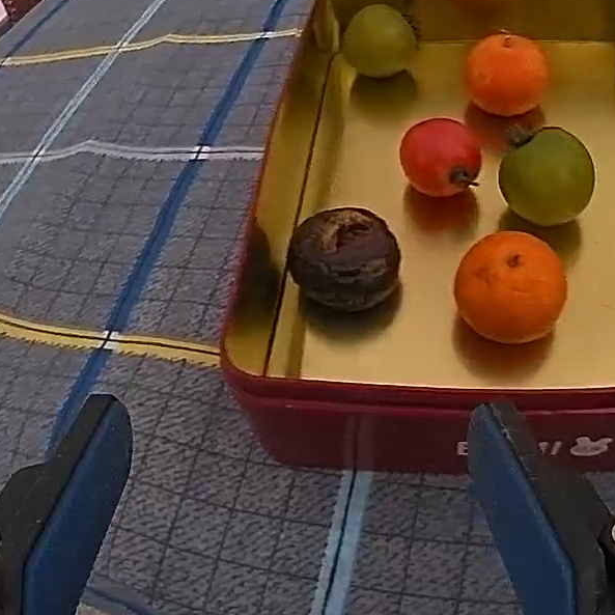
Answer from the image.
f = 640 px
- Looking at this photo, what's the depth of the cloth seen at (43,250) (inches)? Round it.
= 11
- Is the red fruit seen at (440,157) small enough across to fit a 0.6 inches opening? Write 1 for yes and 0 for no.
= 0
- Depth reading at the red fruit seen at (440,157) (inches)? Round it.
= 9
